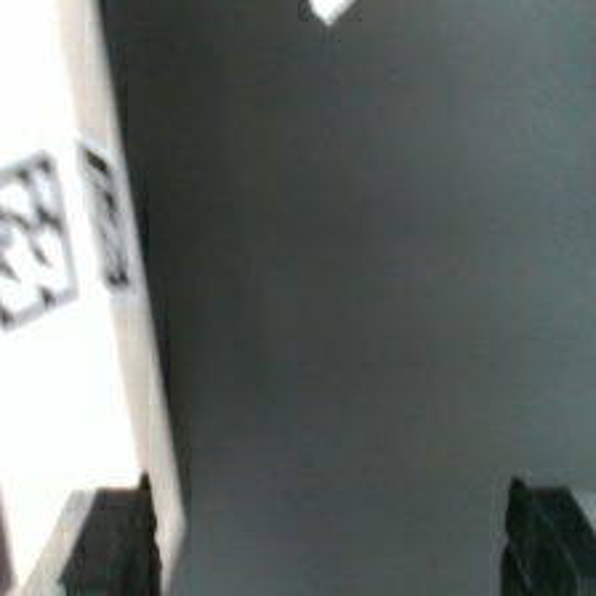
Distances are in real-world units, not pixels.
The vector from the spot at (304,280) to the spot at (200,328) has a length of 3.3 centimeters.
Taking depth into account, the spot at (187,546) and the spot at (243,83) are 8.3 centimeters apart.
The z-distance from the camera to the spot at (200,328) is 13.1 centimeters.
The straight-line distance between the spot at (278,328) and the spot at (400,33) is 6.4 centimeters.
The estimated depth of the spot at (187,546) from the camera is 13.3 centimeters.
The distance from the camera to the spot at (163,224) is 12.9 centimeters.
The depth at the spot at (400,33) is 13.1 centimeters.
